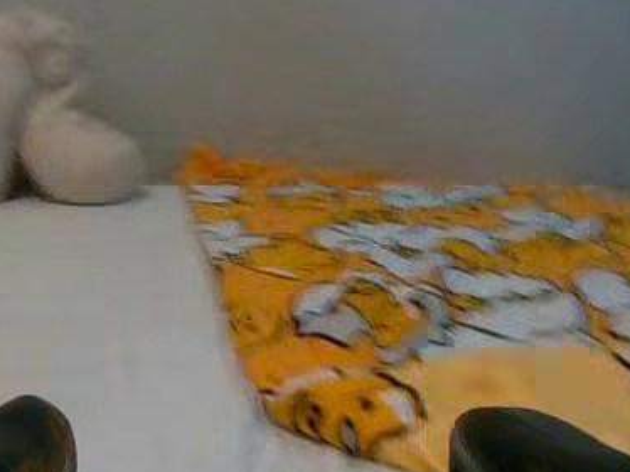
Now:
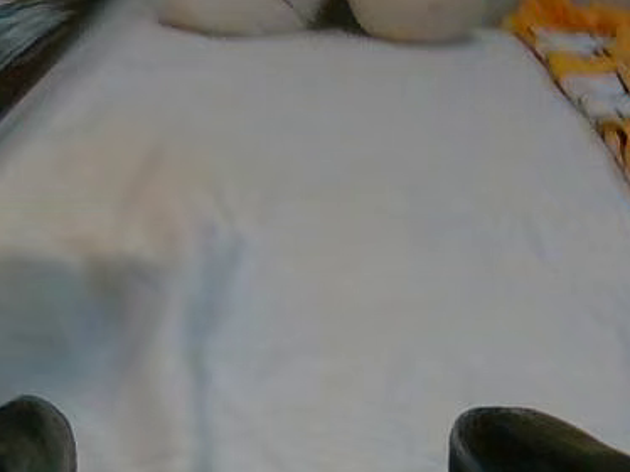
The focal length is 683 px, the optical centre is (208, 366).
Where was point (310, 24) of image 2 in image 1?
[2, 195]
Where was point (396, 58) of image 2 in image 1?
[67, 221]
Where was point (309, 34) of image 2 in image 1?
[0, 205]
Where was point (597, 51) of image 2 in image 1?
[231, 199]
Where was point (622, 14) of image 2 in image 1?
[257, 166]
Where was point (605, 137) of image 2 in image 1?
[212, 274]
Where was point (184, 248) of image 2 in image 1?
out of view
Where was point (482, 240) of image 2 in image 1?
[81, 378]
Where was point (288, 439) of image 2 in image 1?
out of view
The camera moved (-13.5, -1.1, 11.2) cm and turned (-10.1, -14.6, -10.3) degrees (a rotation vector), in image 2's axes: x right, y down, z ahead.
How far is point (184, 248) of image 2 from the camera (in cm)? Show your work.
In image 1: out of view, so can't triangulate
Depth ~ 41.0 cm
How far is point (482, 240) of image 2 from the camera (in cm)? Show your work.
In image 1: (81, 378)
Lens distortion: small
Corrected for the turn = (81, 378) rotated by (10.1, 14.6, 10.3) degrees = (266, 250)
Disparity in x = 266 - 482 = -216 px
Pixels from centre = 266 - 208 = 58 px
Depth = (focal length * move right - pixels from centre * move ahead) / disparity = (683 * (-13.5) - 58 * 11.2) / (-216) = (-9220.5 - 649.6) / (-216) = -9870.1 / (-216) = 45.7 cm
